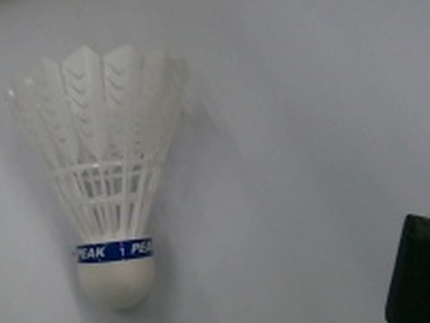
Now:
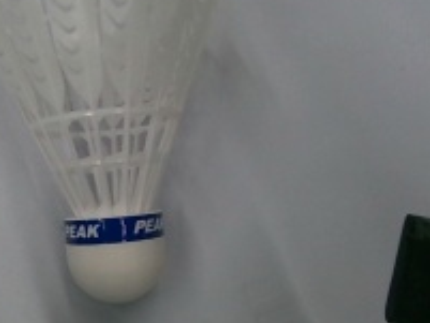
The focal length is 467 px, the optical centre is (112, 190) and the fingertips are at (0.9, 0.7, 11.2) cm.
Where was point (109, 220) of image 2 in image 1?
[112, 243]
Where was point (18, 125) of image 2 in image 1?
[34, 172]
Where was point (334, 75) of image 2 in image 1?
[287, 128]
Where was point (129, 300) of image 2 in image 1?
[127, 306]
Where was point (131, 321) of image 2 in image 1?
out of view
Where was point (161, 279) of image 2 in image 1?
[152, 289]
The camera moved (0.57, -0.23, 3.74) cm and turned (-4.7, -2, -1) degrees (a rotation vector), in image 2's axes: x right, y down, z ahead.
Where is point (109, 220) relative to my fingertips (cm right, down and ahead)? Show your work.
Same point in image 1: (112, 243)
Lens distortion: small
Corrected for the turn = (112, 243) rotated by (4.7, 2, 1) degrees = (128, 205)
Disparity in x = 128 − 109 = 19 px
Pixels from centre = 128 − 112 = 16 px
Depth = (focal length × move right − pixels from centre × move ahead) ÷ disparity = (467 × 0.57 − 16 × 3.74) ÷ 19 = (266.19 − 59.84) ÷ 19 = 206.35 ÷ 19 = 10.9 cm
Right of the camera = (x − centre x) × depth ÷ focal length = (109 − 112) × 10.9 ÷ 467 = -0.1 cm
Down from the camera = (y − centre y) × depth ÷ focal length = (220 − 190) × 10.9 ÷ 467 = 0.7 cm
From the fingertips = (right, down, depth) − fingertips = (-0.1, 0.7, 10.9) − (0.9, 0.7, 11.2) = (-1.0, 0.0, -0.3) cm
Is that point where the fingertips would close? yes
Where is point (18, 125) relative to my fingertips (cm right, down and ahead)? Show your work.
Same point in image 1: (34, 172)
Lens distortion: small
Corrected for the turn = (34, 172) rotated by (4.7, 2, 1) degrees = (51, 132)
Disparity in x = 51 − 18 = 33 px
Pixels from centre = 51 − 112 = -61 px
Depth = (focal length × move right − pixels from centre × move ahead) ÷ disparity = (467 × 0.57 − (-61) × 3.74) ÷ 33 = (266.19 − (-228.14)) ÷ 33 = 494.33 ÷ 33 = 15.0 cm
Right of the camera = (x − centre x) × depth ÷ focal length = (18 − 112) × 15.0 ÷ 467 = -3.0 cm
Down from the camera = (y − centre y) × depth ÷ focal length = (125 − 190) × 15.0 ÷ 467 = -2.1 cm
From the fingertips = (right, down, depth) − fingertips = (-3.0, -2.1, 15.0) − (0.9, 0.7, 11.2) = (-3.9, -2.8, 3.8) cm
Is that point where the fingertips would close? no
